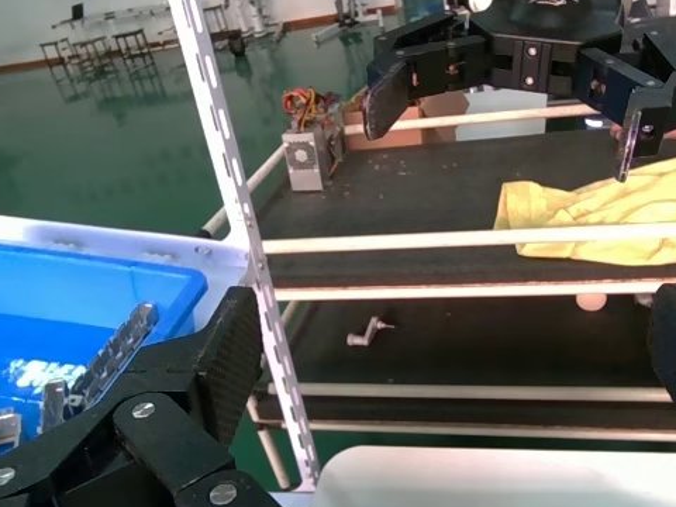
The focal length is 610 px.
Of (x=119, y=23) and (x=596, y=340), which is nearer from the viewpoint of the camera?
(x=596, y=340)

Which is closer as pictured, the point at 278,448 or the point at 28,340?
the point at 28,340

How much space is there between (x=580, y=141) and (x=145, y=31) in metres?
6.201

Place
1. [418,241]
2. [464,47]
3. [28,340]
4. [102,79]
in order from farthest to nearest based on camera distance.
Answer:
[102,79] > [418,241] > [28,340] > [464,47]

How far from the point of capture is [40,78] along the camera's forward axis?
6.647 meters

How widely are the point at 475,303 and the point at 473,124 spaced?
19.95 inches

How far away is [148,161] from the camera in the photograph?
4747mm

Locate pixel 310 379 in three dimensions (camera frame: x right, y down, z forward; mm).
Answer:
(-63, 311, 1520)

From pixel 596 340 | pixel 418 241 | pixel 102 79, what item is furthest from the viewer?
pixel 102 79

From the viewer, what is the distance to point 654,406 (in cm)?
125.0

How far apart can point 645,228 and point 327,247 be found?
22.81 inches

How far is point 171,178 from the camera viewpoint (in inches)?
176.27

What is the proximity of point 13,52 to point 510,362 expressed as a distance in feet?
23.685

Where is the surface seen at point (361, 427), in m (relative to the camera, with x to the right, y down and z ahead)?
(0.057, 0.400, 1.401)

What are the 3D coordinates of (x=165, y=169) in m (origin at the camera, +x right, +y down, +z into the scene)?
(-1.211, -0.596, 4.603)

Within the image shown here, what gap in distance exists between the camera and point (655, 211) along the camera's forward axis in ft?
3.279

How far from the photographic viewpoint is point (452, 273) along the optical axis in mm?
1143

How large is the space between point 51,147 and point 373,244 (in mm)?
4617

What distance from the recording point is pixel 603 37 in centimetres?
28.7

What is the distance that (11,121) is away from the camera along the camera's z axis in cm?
563.9

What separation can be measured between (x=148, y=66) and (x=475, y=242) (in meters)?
6.423

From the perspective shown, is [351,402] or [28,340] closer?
[28,340]

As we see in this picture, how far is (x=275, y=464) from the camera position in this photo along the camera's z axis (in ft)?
5.101
